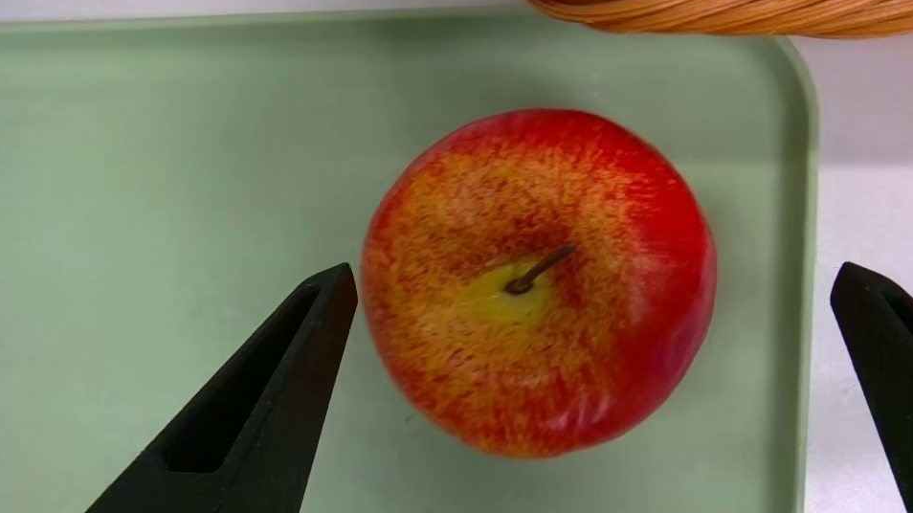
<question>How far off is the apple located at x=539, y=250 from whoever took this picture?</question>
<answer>around 0.120 m</answer>
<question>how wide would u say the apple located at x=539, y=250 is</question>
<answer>around 0.071 m</answer>
